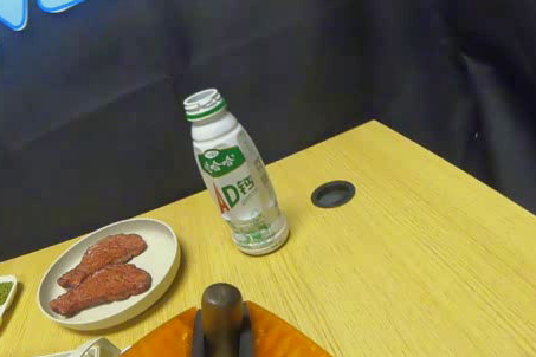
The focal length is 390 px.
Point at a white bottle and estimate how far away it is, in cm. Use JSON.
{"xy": [230, 162], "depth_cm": 33.7}
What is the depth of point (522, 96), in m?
0.531
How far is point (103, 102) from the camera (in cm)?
57.9
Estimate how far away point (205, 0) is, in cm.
54.6
